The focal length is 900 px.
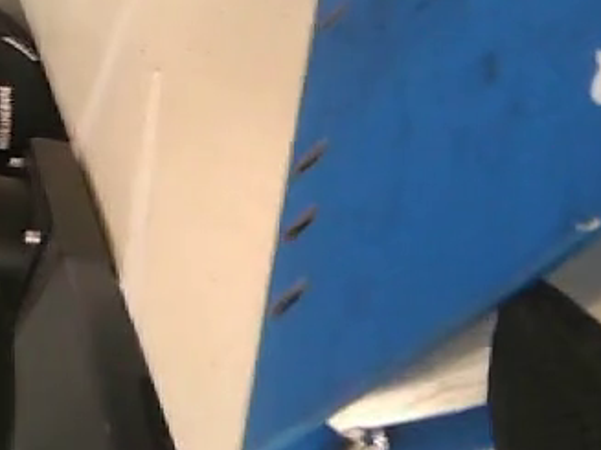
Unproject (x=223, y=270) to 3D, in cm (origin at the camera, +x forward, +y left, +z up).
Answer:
(36.6, 3.1, -1.8)

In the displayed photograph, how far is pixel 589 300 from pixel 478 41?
49mm

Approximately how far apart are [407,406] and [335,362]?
1.3 cm

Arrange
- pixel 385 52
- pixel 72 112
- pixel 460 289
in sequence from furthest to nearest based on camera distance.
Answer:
pixel 72 112
pixel 385 52
pixel 460 289

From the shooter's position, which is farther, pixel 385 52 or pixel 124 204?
pixel 124 204

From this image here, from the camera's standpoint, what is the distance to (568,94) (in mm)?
126

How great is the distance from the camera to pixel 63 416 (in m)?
0.444

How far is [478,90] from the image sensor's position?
5.83 inches

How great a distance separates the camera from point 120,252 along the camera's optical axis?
0.461m

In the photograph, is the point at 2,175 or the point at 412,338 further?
the point at 2,175

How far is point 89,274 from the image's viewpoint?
449 millimetres

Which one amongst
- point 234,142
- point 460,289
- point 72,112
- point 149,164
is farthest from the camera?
point 72,112

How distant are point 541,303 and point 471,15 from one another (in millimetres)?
69

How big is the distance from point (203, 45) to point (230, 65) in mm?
35

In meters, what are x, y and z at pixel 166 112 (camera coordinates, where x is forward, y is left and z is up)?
(0.443, 0.066, 0.055)

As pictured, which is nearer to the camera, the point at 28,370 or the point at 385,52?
the point at 385,52

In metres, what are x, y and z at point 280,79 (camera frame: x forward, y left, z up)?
(0.352, 0.008, 0.057)

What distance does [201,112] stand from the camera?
0.409 meters

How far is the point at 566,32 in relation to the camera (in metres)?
0.133

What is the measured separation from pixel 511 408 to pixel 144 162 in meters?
0.360

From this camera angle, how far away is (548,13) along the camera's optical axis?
140 millimetres

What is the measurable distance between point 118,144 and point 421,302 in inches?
15.03

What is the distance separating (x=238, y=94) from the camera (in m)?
0.380
